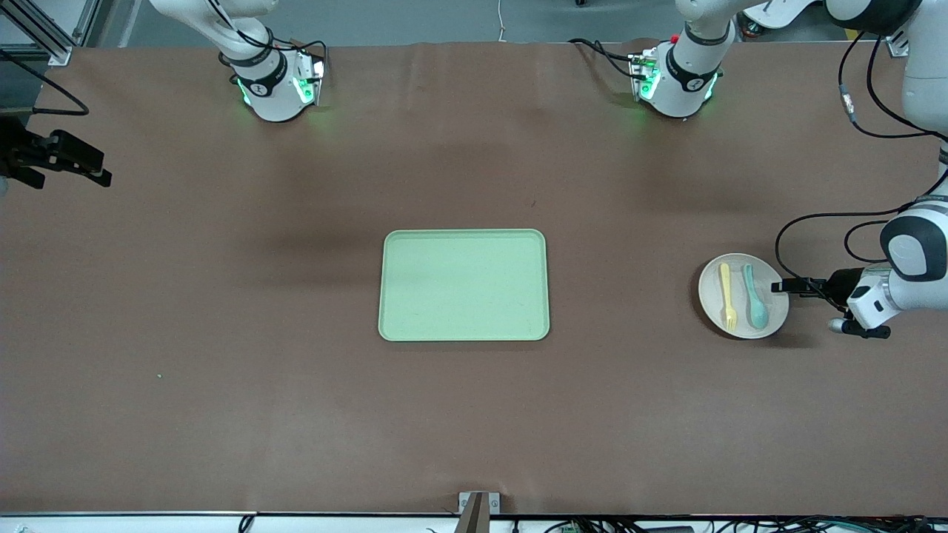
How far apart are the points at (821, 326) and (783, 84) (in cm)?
67.8
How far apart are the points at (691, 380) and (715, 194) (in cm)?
46.9
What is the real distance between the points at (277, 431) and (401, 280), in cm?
41.4
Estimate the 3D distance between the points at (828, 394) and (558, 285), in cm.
60.3
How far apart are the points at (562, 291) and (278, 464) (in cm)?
70.8
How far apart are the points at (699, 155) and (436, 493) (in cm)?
101.9
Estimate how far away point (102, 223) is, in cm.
120.5
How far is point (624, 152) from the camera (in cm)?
124.9
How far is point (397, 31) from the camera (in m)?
2.505
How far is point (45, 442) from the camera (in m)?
1.020
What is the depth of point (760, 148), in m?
1.252
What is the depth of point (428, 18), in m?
2.542
